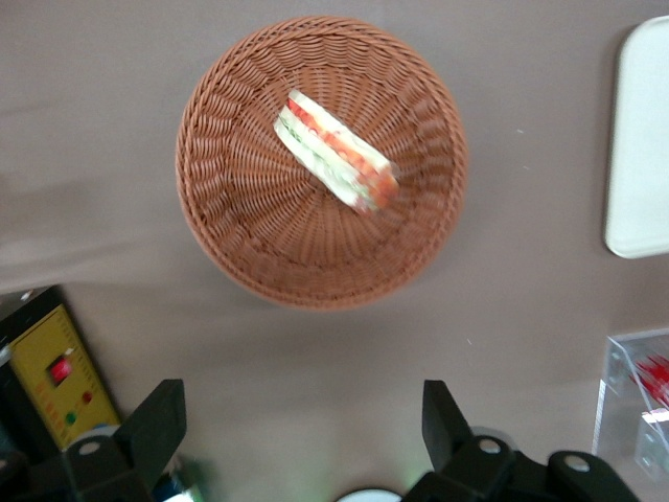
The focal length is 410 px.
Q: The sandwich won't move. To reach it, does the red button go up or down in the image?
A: Up.
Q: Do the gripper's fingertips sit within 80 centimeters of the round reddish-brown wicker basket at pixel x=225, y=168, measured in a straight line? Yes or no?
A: Yes.
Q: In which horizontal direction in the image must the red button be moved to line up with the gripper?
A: Right.
